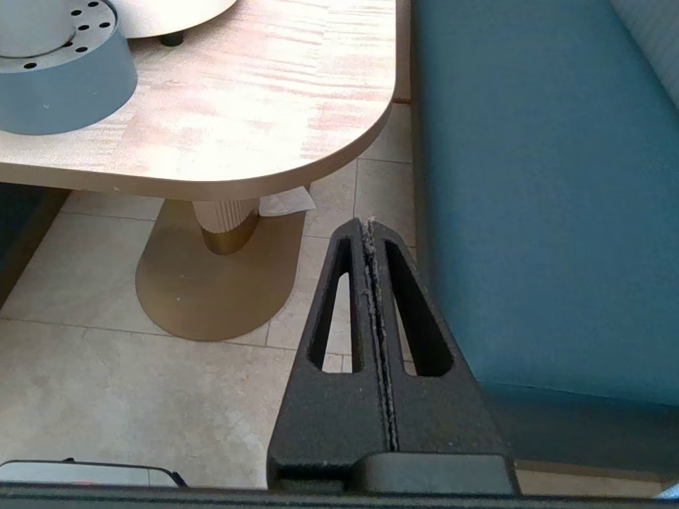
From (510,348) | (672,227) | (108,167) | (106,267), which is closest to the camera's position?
(108,167)

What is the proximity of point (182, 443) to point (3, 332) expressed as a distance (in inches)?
18.83

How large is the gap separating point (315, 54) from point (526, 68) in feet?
2.169

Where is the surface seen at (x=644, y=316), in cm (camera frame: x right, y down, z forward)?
(39.0, 7.9, 59.3)

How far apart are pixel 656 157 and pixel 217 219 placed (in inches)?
32.45

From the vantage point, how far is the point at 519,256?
2.092 feet

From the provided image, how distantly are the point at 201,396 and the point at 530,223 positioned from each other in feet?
2.217

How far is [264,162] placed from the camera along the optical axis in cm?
31.5

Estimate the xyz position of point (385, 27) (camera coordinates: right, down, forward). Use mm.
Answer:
(43, -215, 433)

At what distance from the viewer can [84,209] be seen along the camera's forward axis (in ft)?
3.760

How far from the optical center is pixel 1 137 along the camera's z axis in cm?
32.3

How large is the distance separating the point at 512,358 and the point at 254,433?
1.711 feet

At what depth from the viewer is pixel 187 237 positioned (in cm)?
110.6

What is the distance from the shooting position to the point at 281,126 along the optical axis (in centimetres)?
34.0

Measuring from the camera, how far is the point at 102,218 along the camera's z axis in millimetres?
1130

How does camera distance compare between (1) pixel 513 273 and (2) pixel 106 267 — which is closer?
(1) pixel 513 273

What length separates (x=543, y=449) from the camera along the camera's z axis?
0.709m

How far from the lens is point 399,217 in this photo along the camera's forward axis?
3.860 ft

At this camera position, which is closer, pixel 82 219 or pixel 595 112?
pixel 595 112

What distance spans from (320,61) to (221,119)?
110 mm

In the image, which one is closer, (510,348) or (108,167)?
(108,167)

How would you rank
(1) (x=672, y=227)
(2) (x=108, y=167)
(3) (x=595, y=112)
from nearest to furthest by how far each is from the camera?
(2) (x=108, y=167) → (1) (x=672, y=227) → (3) (x=595, y=112)

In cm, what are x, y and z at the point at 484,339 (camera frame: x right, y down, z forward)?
(17.8, 10.5, 56.6)
